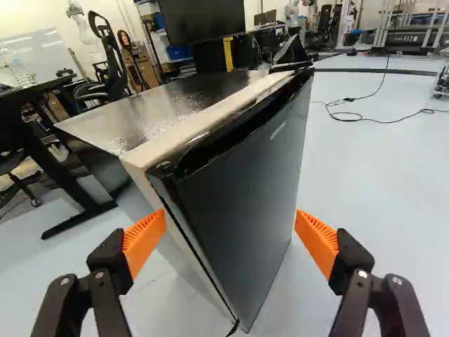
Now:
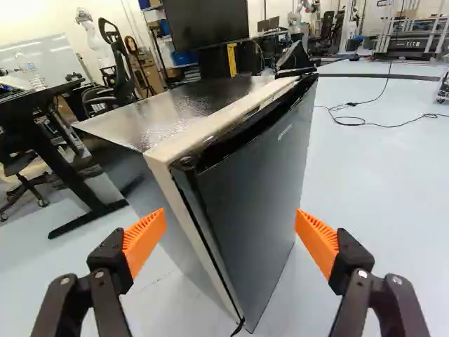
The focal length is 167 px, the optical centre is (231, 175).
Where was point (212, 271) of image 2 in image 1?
[203, 276]
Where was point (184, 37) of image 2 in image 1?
[179, 31]
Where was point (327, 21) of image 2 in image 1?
[324, 15]
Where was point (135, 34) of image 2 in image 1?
[129, 28]
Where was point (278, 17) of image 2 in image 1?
[275, 11]
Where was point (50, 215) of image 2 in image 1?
[43, 215]
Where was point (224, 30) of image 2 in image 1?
[220, 24]
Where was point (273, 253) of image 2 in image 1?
[269, 253]
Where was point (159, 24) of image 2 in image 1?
[153, 17]
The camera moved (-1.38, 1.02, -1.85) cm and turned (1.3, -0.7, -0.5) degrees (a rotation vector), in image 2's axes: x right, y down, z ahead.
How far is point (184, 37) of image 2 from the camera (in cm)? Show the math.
Same point in image 1: (179, 31)
Lens distortion: small
Corrected for the turn = (179, 31) rotated by (-1.3, 0.7, 0.5) degrees = (183, 38)
Shift in x = 183 - 184 = -1 px, too small to triangulate
Depth ≈ 343.1 cm
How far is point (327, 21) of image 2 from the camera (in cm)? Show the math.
Same point in image 1: (324, 15)
Lens distortion: too large to triangulate
Depth ≈ 583.9 cm
